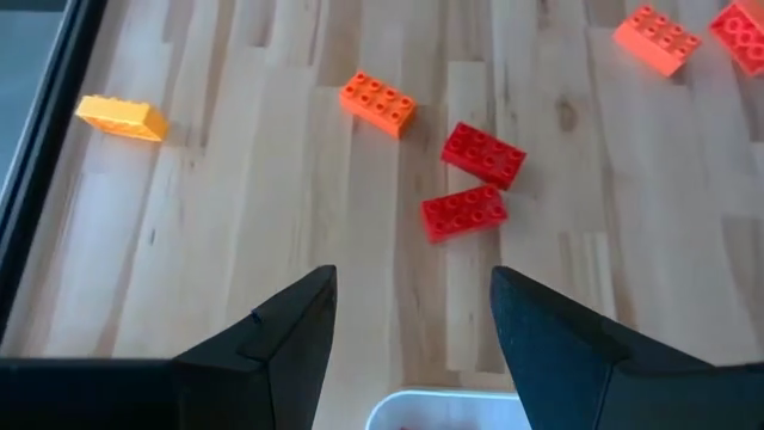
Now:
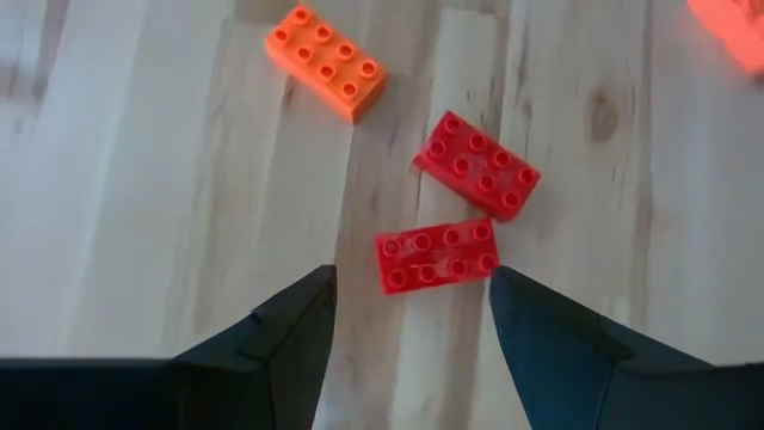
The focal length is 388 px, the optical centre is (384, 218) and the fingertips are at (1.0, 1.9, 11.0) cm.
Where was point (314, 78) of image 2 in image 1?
[372, 112]
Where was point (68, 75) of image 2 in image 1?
[221, 130]
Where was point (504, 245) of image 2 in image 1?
[509, 204]
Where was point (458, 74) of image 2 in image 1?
[464, 102]
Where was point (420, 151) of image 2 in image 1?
[444, 148]
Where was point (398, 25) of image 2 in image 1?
[420, 76]
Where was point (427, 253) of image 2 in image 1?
[457, 209]
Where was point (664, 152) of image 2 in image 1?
[615, 134]
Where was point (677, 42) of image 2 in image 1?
[612, 63]
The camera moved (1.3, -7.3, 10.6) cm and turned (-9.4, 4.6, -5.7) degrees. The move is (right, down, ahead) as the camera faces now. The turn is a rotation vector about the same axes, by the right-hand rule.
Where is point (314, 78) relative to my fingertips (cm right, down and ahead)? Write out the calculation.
In image 1: (372, 112)
Lens distortion: small
With the camera's turn undone = (372, 112) rotated by (9.4, -4.6, 5.7) degrees = (354, 37)
Shift in y = 37 − 78 = -41 px
Pixels from centre = 37 − 218 = -181 px
Depth = (focal length × move down − pixels from centre × move ahead) ÷ shift = (388 × (-7.3) − (-181) × 10.6) ÷ (-41) = (-2832.4 − (-1918.6)) ÷ (-41) = -913.8 ÷ (-41) = 22.3 cm
Right of the camera = (x − centre x) × depth ÷ focal length = (314 − 384) × 22.3 ÷ 388 = -4.0 cm
Down from the camera = (y − centre y) × depth ÷ focal length = (78 − 218) × 22.3 ÷ 388 = -8.0 cm
Offset = (right, down, depth) − fingertips = (-4.0, -8.0, 22.3) − (1.0, 1.9, 11.0) = (-5.0, -9.9, 11.3) cm
Between the fingers? no
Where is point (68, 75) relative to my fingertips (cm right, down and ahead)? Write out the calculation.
In image 1: (221, 130)
Lens distortion: small
With the camera's turn undone = (221, 130) rotated by (9.4, -4.6, 5.7) degrees = (186, 35)
Shift in x = 186 − 68 = 118 px
Pixels from centre = 186 − 384 = -198 px
Depth = (focal length × move right − pixels from centre × move ahead) ÷ shift = (388 × 1.3 − (-198) × 10.6) ÷ 118 = (504.4 − (-2098.8)) ÷ 118 = 2603.2 ÷ 118 = 22.1 cm
Right of the camera ≈ -18.3 cm
Down from the camera ≈ -8.2 cm
Offset = (right, down, depth) − fingertips = (-18.3, -8.2, 22.1) − (1.0, 1.9, 11.0) = (-19.3, -10.1, 11.1) cm
Between the fingers? no
